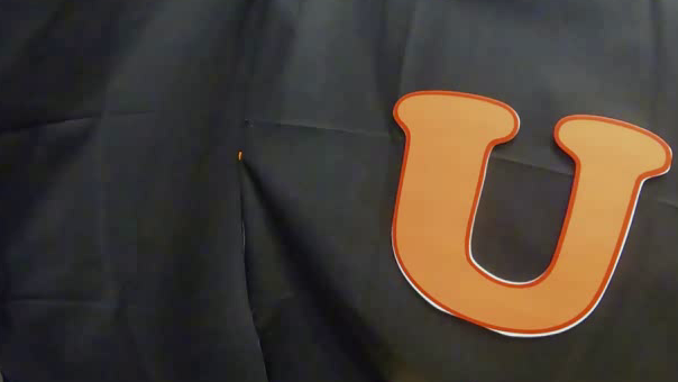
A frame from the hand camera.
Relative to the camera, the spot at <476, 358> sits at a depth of 0.36 m.
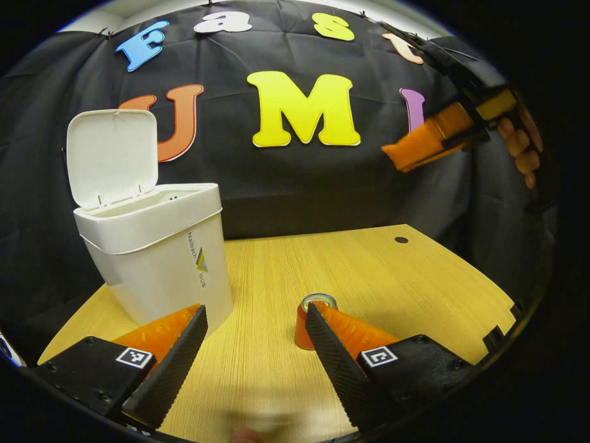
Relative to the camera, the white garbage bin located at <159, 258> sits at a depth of 0.19 m.
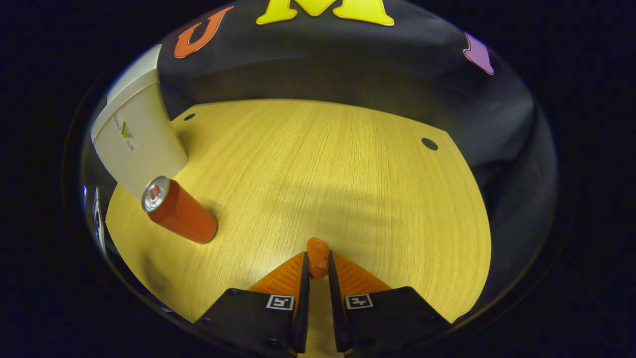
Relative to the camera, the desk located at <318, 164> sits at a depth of 0.27 m.
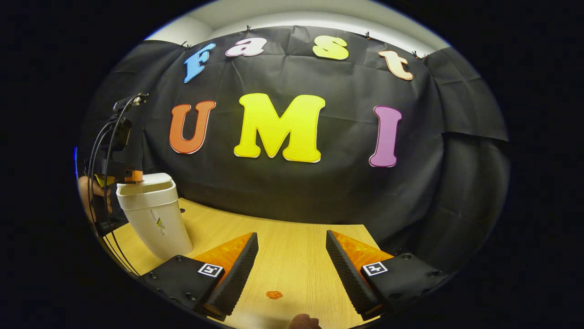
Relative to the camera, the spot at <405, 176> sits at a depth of 0.54 m.
